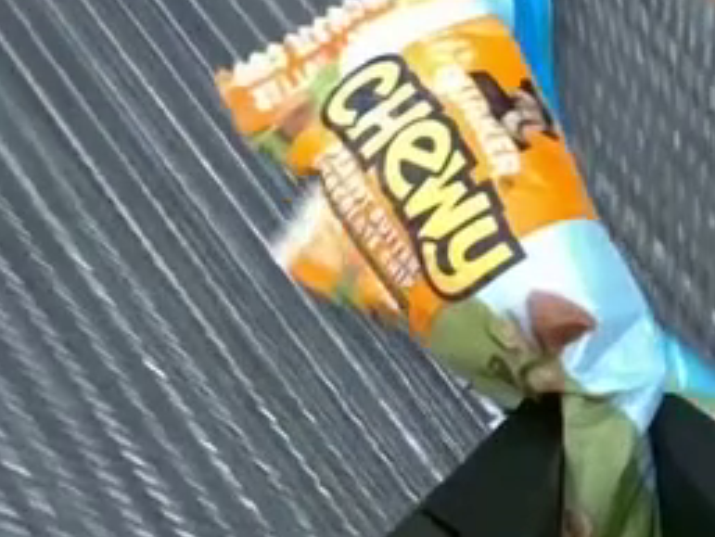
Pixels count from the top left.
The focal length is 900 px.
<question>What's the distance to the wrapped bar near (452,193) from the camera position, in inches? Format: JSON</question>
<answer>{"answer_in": 4.0}</answer>
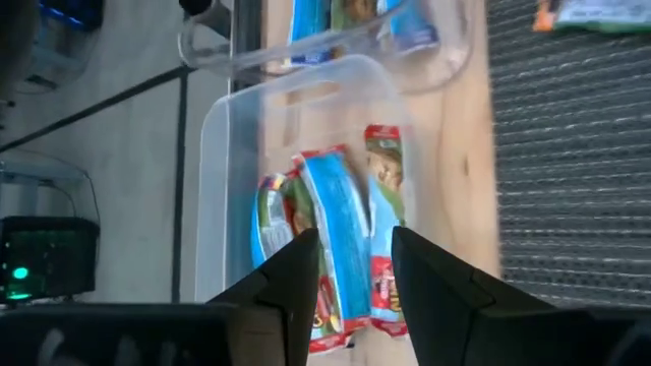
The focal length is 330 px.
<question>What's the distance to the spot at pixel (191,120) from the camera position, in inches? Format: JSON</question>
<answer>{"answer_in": 71.1}</answer>
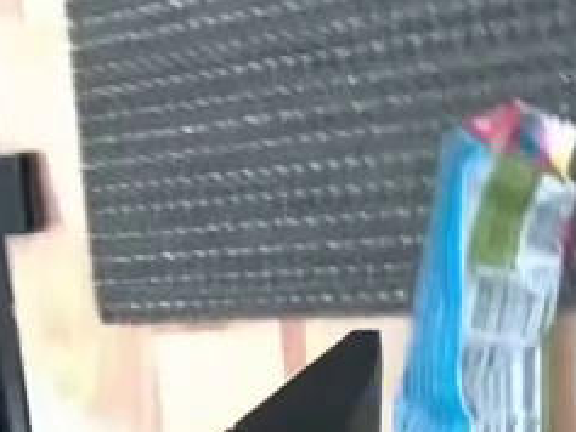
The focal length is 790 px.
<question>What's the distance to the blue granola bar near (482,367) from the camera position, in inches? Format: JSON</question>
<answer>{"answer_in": 6.5}</answer>
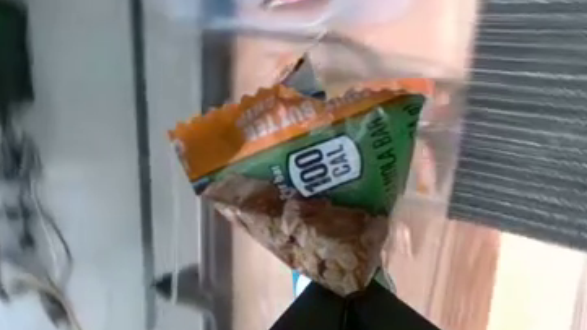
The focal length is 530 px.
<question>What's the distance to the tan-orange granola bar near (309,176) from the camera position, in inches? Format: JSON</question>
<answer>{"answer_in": 3.4}</answer>
